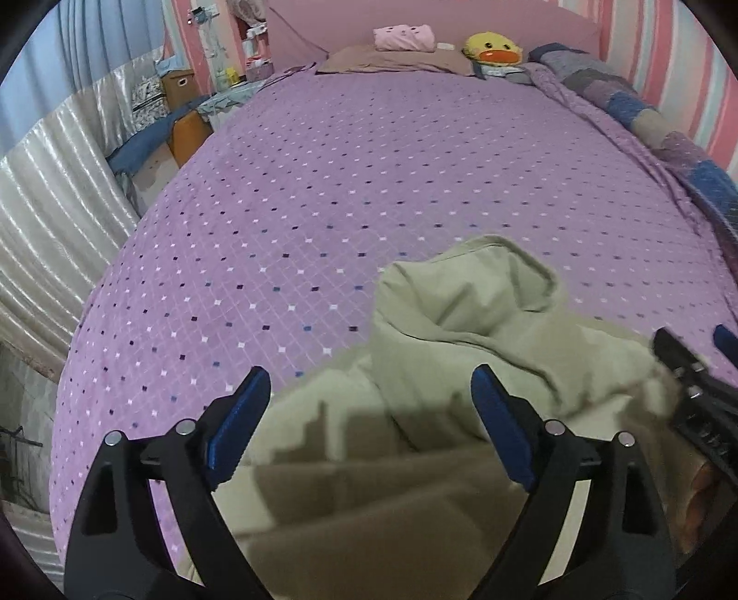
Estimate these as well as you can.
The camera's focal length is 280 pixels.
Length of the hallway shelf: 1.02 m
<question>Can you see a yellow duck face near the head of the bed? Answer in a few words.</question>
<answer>Yes, near the headboard.</answer>
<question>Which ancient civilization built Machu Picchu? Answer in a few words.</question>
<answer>The Inca civilization</answer>
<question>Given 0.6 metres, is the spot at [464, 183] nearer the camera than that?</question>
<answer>Yes.</answer>
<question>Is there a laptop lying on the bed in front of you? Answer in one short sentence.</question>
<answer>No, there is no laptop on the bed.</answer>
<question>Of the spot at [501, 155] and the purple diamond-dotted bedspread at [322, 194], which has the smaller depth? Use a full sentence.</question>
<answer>The purple diamond-dotted bedspread at [322, 194] is closer to the camera.</answer>
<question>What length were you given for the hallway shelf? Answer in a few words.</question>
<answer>1.02 m</answer>
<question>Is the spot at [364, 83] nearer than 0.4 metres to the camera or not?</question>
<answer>No.</answer>
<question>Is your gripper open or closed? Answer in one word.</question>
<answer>Open</answer>
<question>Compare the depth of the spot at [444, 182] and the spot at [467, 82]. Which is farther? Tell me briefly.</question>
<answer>the spot at [467, 82]</answer>
